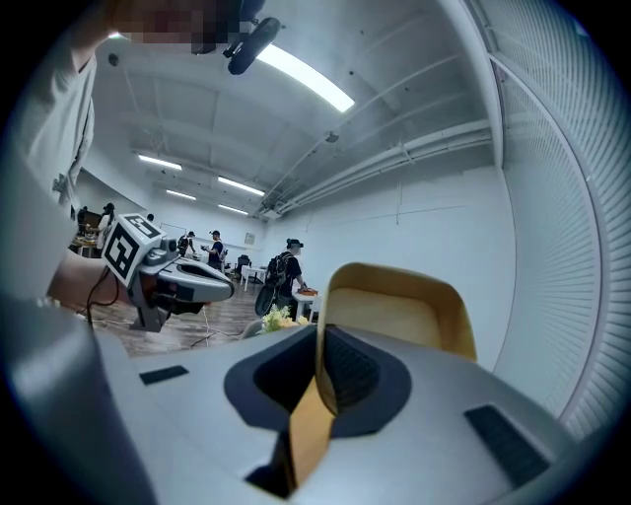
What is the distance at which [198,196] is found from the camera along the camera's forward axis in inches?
200.89

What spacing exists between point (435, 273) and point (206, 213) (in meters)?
7.606

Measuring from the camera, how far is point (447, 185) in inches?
56.06

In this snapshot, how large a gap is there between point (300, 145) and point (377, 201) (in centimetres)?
212.5

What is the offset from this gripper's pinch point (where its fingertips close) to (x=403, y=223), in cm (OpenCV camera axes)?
(117.0, -42.9, 176.6)

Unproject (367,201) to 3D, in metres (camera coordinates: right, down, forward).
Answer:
(0.856, -0.869, 2.505)

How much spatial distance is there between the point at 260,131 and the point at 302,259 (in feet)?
10.477

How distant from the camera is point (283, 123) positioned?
2364 mm

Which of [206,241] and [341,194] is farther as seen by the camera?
[206,241]

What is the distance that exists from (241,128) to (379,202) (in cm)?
324.3

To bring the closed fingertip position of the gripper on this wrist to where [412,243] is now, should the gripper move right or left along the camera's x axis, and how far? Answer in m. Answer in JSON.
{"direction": "right", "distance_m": 1.195}

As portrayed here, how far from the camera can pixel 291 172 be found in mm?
3678

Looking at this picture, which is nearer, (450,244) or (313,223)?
(450,244)

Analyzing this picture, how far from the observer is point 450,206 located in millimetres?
1375

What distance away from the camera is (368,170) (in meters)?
2.001

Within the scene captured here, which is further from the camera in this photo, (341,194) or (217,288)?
(341,194)

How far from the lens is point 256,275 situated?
6807 millimetres

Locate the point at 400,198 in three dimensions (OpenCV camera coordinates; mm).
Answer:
(1201, -764, 1969)

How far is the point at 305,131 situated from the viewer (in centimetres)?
243.4

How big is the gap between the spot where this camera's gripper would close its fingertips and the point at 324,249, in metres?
3.114

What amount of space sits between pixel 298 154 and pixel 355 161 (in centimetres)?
141.3

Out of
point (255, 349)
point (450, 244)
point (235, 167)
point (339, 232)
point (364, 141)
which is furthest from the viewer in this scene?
point (235, 167)

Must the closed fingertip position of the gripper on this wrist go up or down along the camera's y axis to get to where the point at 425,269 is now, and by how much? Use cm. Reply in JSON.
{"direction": "down", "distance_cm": 16.6}

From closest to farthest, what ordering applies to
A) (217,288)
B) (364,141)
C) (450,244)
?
1. (217,288)
2. (450,244)
3. (364,141)

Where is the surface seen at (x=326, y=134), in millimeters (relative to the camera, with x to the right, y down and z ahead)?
(102, -1480, 1623)

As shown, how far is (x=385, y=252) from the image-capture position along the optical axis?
2.012 meters

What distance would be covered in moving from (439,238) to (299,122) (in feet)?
9.599
